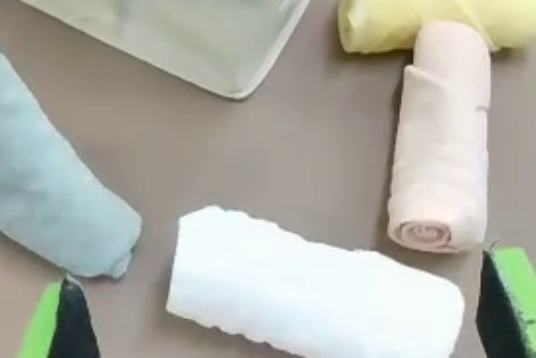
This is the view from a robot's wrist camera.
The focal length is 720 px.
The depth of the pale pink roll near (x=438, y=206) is 52.9 centimeters.
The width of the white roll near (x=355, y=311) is 8.1 centimeters.
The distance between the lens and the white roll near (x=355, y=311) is 47.5 centimeters.
